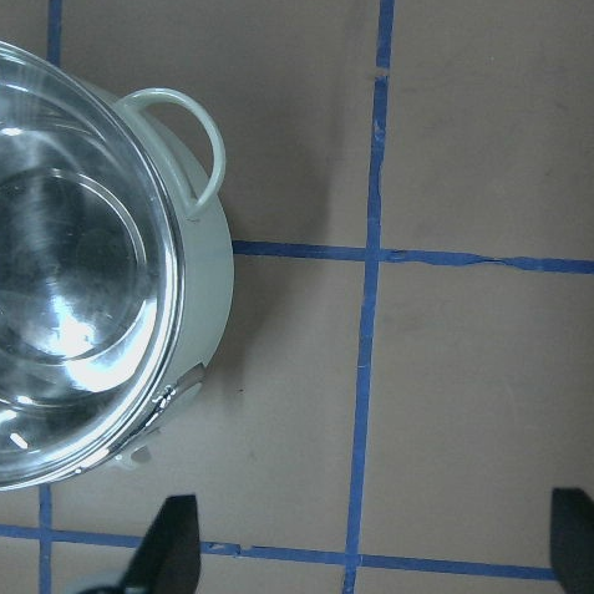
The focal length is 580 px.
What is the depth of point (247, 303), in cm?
43.4
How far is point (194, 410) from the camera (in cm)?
44.3
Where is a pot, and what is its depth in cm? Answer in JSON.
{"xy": [80, 258], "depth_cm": 39.6}
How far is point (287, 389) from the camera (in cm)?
43.9
